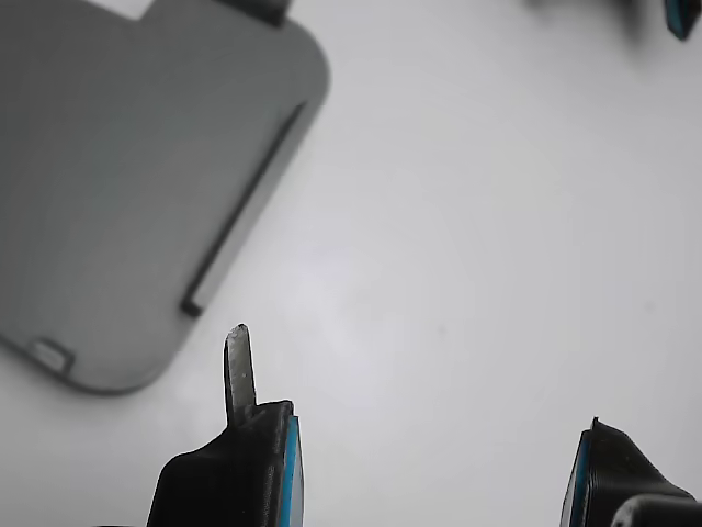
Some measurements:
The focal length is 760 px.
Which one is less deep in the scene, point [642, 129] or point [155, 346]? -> point [155, 346]
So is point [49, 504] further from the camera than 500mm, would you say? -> no
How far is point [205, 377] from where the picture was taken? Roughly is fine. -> approximately 309mm
